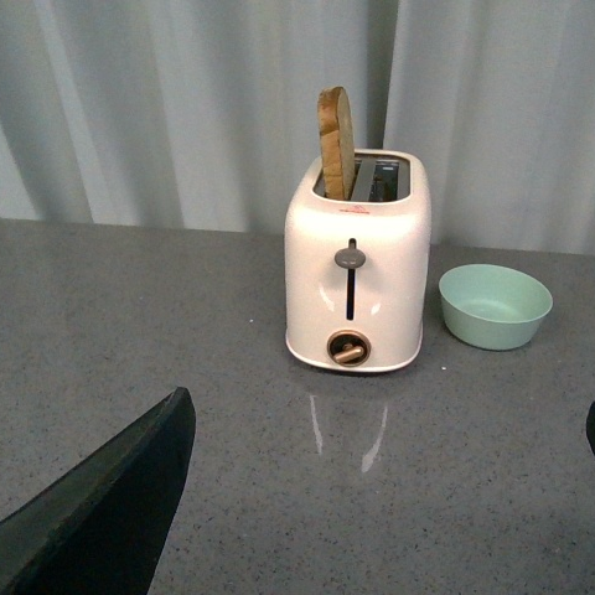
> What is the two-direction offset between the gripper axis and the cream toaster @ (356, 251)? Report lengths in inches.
right by 0.1, then down by 3.4
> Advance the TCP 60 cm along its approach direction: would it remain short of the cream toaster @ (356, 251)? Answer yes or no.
No.
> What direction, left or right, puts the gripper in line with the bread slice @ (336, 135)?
left
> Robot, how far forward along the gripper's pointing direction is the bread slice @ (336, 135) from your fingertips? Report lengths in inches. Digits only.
14.3
